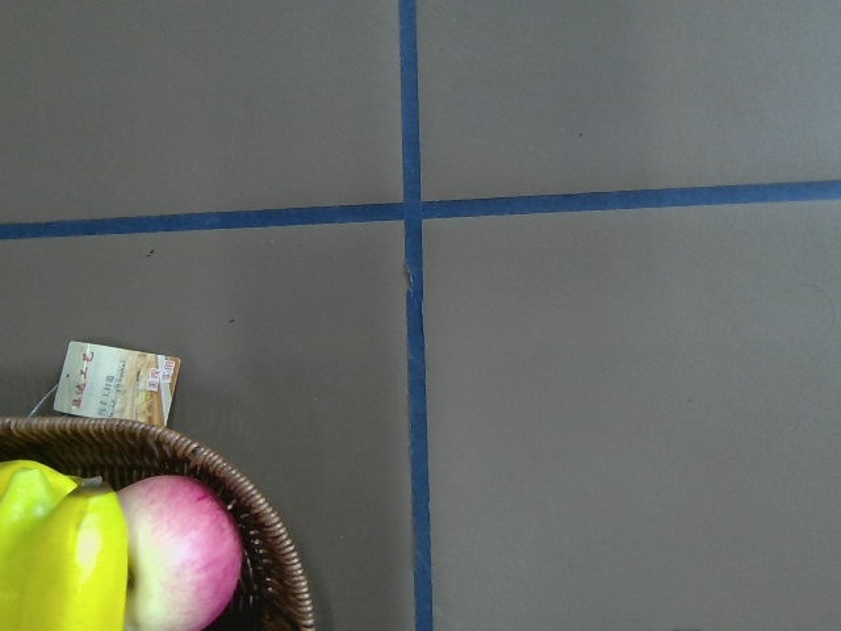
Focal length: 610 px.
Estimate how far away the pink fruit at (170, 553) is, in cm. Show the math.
True size ≈ 5.5 cm
Opposite edges: (131, 557), (242, 548)
Size in pixels = √((242 - 131)² + (557 - 548)²) = 111 px
Distance from the camera = focal length · true size / size in pixels = 610 · 5.5 / 111 = 30.2 cm
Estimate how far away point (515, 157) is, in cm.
34.5
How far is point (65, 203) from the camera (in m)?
0.372
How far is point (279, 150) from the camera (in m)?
0.359
